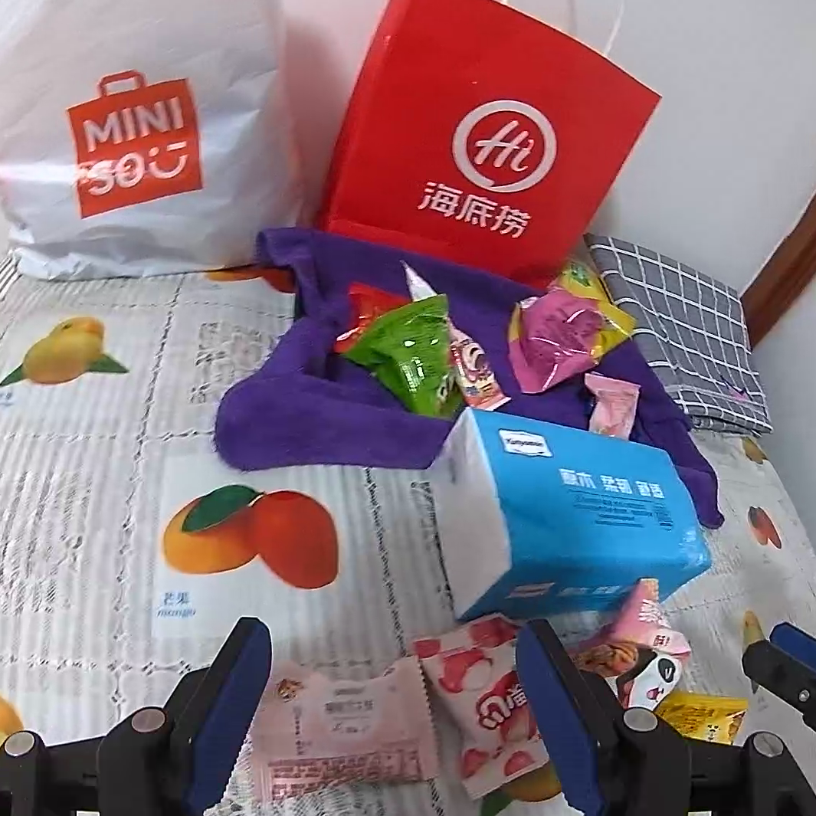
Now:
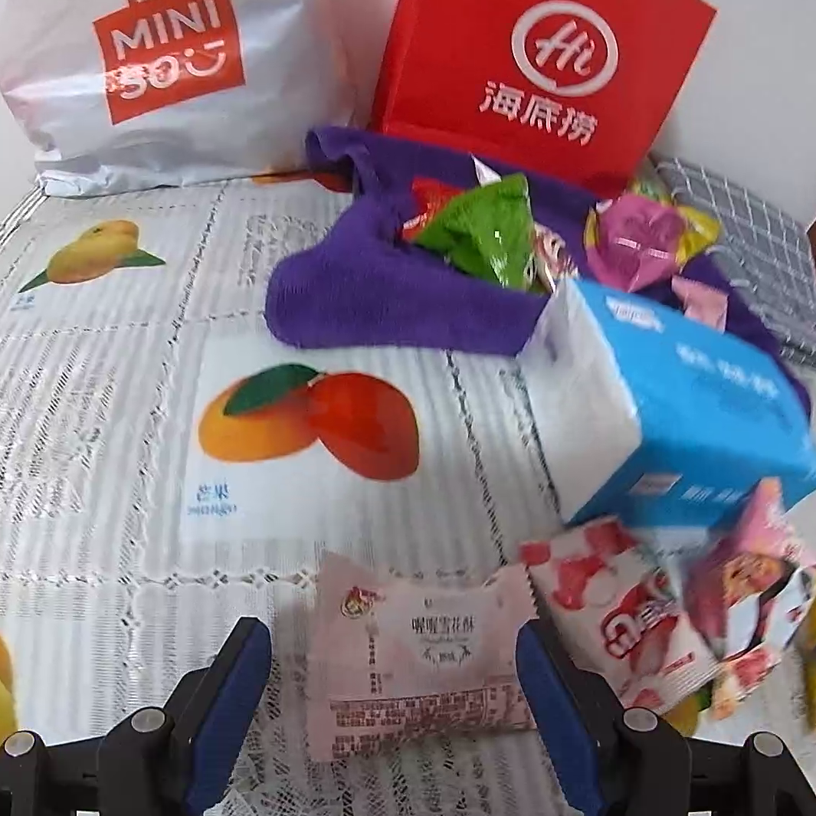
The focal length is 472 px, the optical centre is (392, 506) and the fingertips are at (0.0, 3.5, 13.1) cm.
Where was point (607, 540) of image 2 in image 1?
[489, 635]
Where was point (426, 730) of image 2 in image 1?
[339, 781]
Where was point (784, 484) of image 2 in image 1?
[662, 579]
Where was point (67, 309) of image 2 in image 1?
[44, 411]
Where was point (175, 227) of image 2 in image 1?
[136, 329]
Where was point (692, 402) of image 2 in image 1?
[567, 522]
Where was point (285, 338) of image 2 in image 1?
[230, 461]
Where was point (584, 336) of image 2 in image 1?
[476, 468]
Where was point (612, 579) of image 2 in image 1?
[488, 668]
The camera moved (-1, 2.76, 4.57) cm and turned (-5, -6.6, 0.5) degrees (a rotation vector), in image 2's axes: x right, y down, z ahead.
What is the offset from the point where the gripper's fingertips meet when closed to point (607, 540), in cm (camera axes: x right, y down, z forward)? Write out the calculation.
Same point in image 1: (489, 635)
Lens distortion: too large to triangulate
Estimated depth ≈ 16.0 cm
Right of the camera ≈ 7.9 cm
Down from the camera ≈ 1.2 cm
Offset = (right, down, depth) - fingertips = (7.9, 1.2, 16.0) - (0.0, 3.5, 13.1) = (7.9, -2.3, 2.9) cm
If I closed now, would that point be between the fingertips? no
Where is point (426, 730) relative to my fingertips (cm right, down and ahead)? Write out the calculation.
Same point in image 1: (339, 781)
Lens distortion: too large to triangulate
Estimated depth ≈ 11.6 cm
Right of the camera ≈ 0.9 cm
Down from the camera ≈ 6.0 cm
Offset = (right, down, depth) - fingertips = (0.9, 6.0, 11.6) - (0.0, 3.5, 13.1) = (0.9, 2.5, -1.5) cm
If I closed now, would that point be between the fingertips? no
